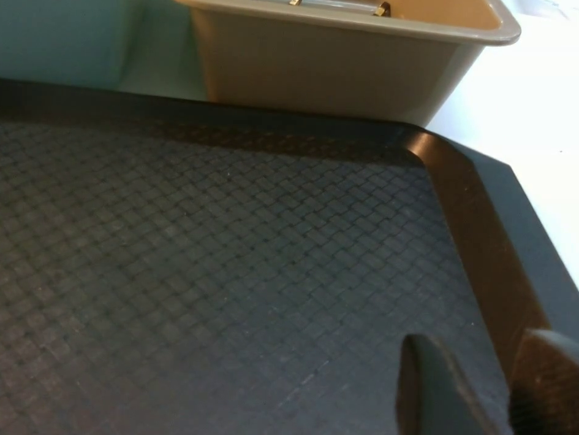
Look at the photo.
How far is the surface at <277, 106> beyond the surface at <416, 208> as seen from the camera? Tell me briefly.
Looks like 0.053 m.
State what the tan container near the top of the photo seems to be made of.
Smooth, hard plastic
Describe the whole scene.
A dark tray with a patterned base and raised rim takes up most of the view, with nothing lying on the part that's visible. Behind it are a tan bin holding something shiny and a pale teal object, with a bright white surface to the right. Blurry dark gripper fingers show at the bottom right.
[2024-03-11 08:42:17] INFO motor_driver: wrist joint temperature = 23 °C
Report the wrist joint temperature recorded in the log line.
The wrist joint temperature was recorded as 23 °C.
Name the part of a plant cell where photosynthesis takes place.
The chloroplast
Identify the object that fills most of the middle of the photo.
It is a black tray with a crosshatched, woven-looking texture on its base.
